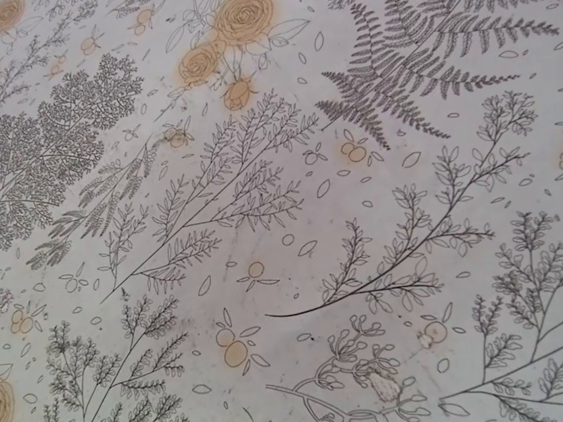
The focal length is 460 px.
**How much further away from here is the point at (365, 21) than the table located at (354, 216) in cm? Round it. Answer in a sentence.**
The depth of the point at (365, 21) minus the depth of the table located at (354, 216) comes out to 5 centimeters.

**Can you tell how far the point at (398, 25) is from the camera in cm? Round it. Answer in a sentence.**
The distance between the lens and the point at (398, 25) is 28 centimeters.

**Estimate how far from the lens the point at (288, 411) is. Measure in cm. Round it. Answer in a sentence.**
The point at (288, 411) sits 21 centimeters from the camera.

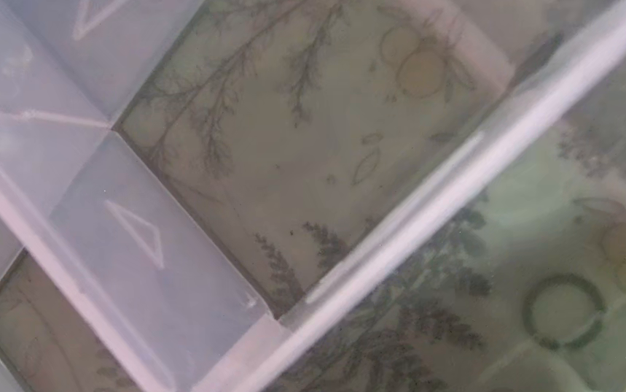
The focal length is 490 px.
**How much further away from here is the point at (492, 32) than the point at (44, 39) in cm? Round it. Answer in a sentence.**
The depth of the point at (492, 32) minus the depth of the point at (44, 39) comes out to 2 centimeters.

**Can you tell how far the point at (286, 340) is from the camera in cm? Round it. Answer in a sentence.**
The distance between the lens and the point at (286, 340) is 6 centimeters.

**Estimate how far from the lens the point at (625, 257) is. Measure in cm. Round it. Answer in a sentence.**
The point at (625, 257) sits 10 centimeters from the camera.

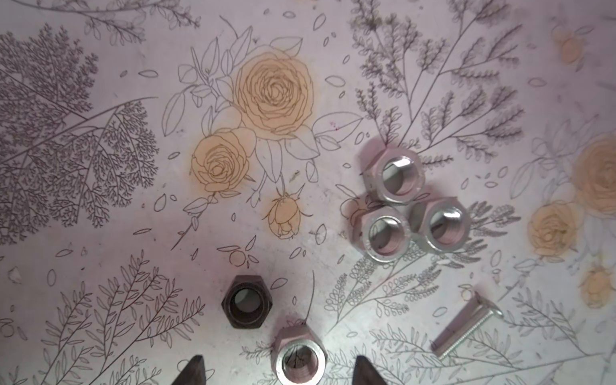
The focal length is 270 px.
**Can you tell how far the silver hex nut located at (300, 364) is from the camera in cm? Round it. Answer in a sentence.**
The distance between the lens and the silver hex nut located at (300, 364) is 12 centimeters.

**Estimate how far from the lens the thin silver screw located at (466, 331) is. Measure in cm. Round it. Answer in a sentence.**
The thin silver screw located at (466, 331) sits 13 centimeters from the camera.

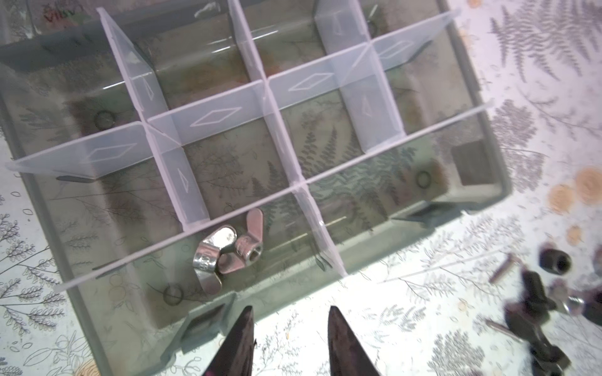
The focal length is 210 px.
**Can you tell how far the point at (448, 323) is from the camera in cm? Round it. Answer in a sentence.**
The distance between the lens and the point at (448, 323) is 19 centimeters.

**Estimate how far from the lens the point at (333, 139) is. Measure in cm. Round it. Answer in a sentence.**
The point at (333, 139) sits 19 centimeters from the camera.

